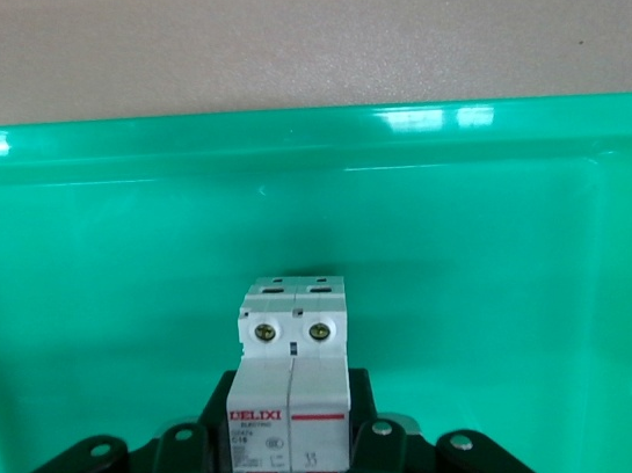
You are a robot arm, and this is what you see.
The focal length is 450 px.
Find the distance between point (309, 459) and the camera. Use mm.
131 millimeters.

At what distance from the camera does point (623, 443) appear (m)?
0.190 meters.

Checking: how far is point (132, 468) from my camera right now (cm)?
11.1 centimeters.

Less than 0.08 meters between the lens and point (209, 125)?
No.

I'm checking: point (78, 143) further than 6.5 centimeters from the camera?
Yes.

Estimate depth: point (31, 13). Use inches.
6.7 inches.

